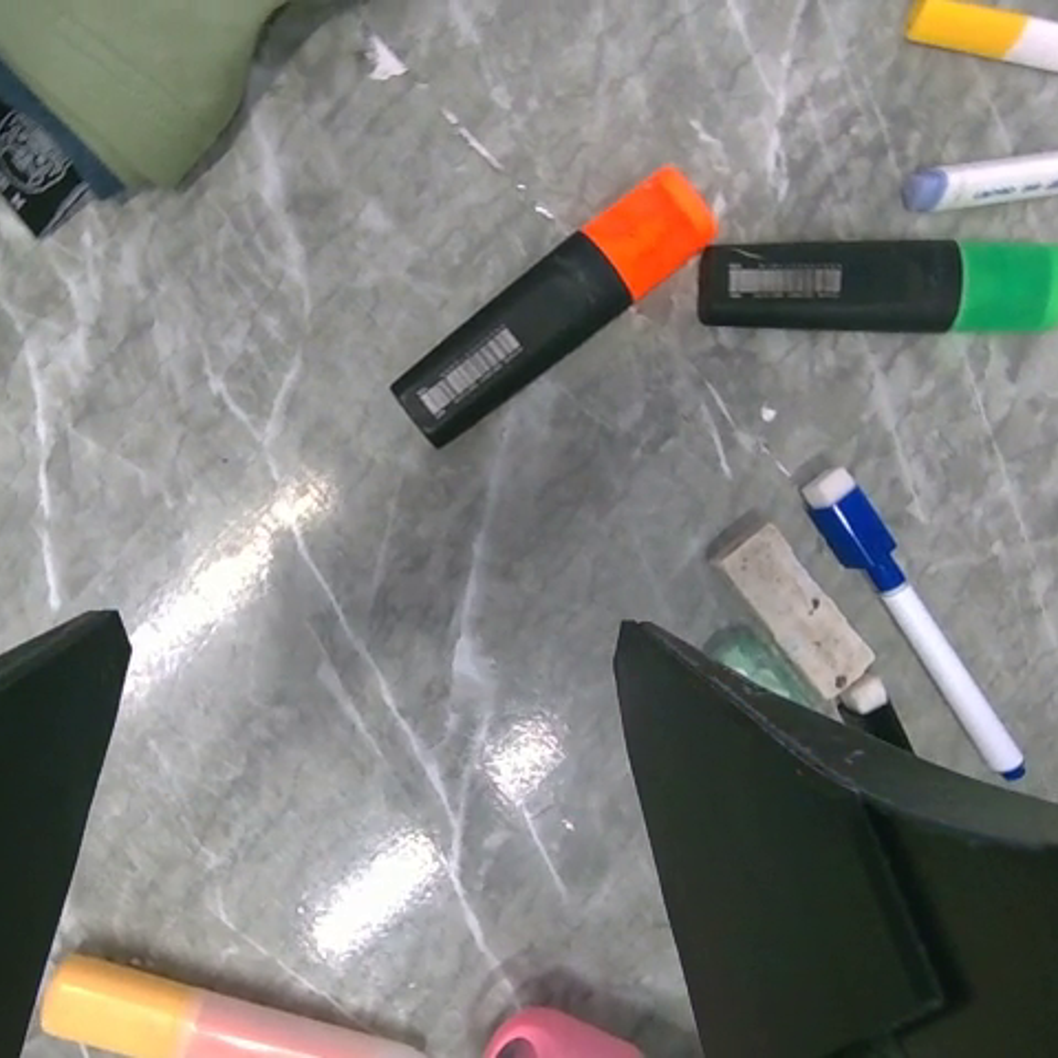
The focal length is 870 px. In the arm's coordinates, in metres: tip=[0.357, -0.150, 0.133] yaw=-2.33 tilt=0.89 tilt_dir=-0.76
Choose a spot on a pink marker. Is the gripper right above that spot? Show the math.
Pink marker: at (186, 1019)
Spot straight below the gripper: (386, 594)
Error right in the picture: about -0.059 m
Error up in the picture: about -0.127 m
Picture right, in the arm's axes = (cos(yaw), sin(yaw)) = (cos(-2.33), sin(-2.33)) = (-0.688, -0.725)
Picture up, in the arm's axes = (-sin(yaw), cos(yaw)) = (0.725, -0.688)
Move = error right * picture right + error up * picture up = -0.059 * (-0.688, -0.725) + (-0.127) * (0.725, -0.688) = (-0.051, 0.130) m
New position = tip + move = (0.357, -0.150) + (-0.051, 0.130) = (0.306, -0.020) m
Distance to move = sqrt((-0.051)^2 + 0.130^2) = 0.140 m
Lined up (within 0.02 m)? 0.140 >= 0.02, so no
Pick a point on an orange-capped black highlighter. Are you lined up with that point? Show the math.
Orange-capped black highlighter: at (549, 331)
Spot straight below the gripper: (386, 594)
Error right in the picture: about 0.048 m
Error up in the picture: about 0.079 m
Picture right, in the arm's axes = (cos(yaw), sin(yaw)) = (cos(-2.33), sin(-2.33)) = (-0.688, -0.725)
Picture up, in the arm's axes = (-sin(yaw), cos(yaw)) = (0.725, -0.688)
Move = error right * picture right + error up * picture up = 0.048 * (-0.688, -0.725) + 0.079 * (0.725, -0.688) = (0.024, -0.089) m
New position = tip + move = (0.357, -0.150) + (0.024, -0.089) = (0.381, -0.239) m
Distance to move = sqrt(0.024^2 + (-0.089)^2) = 0.092 m
Lined up (within 0.02 m)? 0.092 >= 0.02, so no
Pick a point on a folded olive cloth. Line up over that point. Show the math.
Folded olive cloth: at (120, 67)
Spot straight below the gripper: (386, 594)
Error right in the picture: about -0.077 m
Error up in the picture: about 0.152 m
Picture right, in the arm's axes = (cos(yaw), sin(yaw)) = (cos(-2.33), sin(-2.33)) = (-0.688, -0.725)
Picture up, in the arm's axes = (-sin(yaw), cos(yaw)) = (0.725, -0.688)
Move = error right * picture right + error up * picture up = -0.077 * (-0.688, -0.725) + 0.152 * (0.725, -0.688) = (0.163, -0.049) m
New position = tip + move = (0.357, -0.150) + (0.163, -0.049) = (0.520, -0.199) m
Distance to move = sqrt(0.163^2 + (-0.049)^2) = 0.170 m
Lined up to begin with (within 0.02 m)? 0.170 >= 0.02, so no
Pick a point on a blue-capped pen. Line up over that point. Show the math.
Blue-capped pen: at (913, 618)
Spot straight below the gripper: (386, 594)
Error right in the picture: about 0.161 m
Error up in the picture: about -0.006 m
Picture right, in the arm's axes = (cos(yaw), sin(yaw)) = (cos(-2.33), sin(-2.33)) = (-0.688, -0.725)
Picture up, in the arm's axes = (-sin(yaw), cos(yaw)) = (0.725, -0.688)
Move = error right * picture right + error up * picture up = 0.161 * (-0.688, -0.725) + (-0.006) * (0.725, -0.688) = (-0.115, -0.113) m
New position = tip + move = (0.357, -0.150) + (-0.115, -0.113) = (0.242, -0.263) m
Distance to move = sqrt((-0.115)^2 + (-0.113)^2) = 0.161 m
Lined up to begin with (within 0.02 m)? 0.161 >= 0.02, so no
